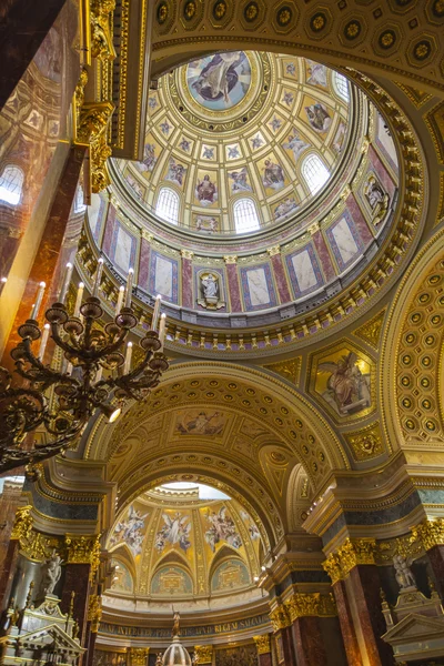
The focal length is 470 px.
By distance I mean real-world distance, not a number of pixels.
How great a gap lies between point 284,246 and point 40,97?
538 inches

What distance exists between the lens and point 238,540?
25094mm

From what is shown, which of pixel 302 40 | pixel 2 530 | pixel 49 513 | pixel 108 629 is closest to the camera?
pixel 2 530

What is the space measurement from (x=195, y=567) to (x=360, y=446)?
16.0 metres

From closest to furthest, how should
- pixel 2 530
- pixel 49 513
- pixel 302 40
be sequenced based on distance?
pixel 2 530
pixel 302 40
pixel 49 513

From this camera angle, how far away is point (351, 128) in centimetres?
1430

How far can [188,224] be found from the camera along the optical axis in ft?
59.0

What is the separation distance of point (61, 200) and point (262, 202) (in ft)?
46.1

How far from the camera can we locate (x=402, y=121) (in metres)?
10.1

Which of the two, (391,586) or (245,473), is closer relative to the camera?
(391,586)

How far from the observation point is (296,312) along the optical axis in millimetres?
15133

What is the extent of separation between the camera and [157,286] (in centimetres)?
1527

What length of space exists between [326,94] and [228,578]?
23.0 meters

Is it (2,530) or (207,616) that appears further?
(207,616)

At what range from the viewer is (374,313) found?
13.4 metres

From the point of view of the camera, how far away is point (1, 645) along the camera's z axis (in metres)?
7.96

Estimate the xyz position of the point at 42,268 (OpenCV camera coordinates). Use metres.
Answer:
(-1.86, -0.67, 4.89)

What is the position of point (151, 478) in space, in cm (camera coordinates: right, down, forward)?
(-274, 568, 1828)

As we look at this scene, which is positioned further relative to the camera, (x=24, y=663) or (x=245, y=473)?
(x=245, y=473)

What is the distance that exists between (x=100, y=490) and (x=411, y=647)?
7.72m

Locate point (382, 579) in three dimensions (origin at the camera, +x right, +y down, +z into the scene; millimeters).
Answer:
(3977, 6124, 11656)

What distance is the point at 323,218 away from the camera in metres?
16.0

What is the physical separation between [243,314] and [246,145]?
25.5 ft
